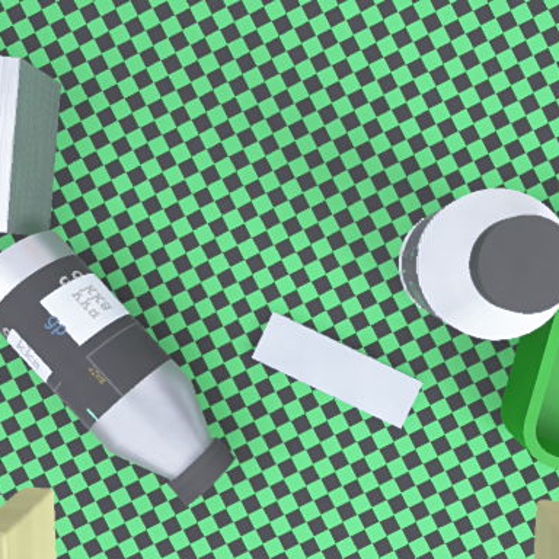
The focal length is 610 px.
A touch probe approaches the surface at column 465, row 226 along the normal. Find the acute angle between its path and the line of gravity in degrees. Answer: 59°
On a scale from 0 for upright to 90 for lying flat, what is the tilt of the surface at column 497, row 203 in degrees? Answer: 31°
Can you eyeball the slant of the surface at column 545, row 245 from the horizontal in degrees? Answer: 0°
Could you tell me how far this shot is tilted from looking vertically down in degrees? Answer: 6°
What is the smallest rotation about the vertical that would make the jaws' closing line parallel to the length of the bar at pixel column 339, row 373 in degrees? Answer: 25°
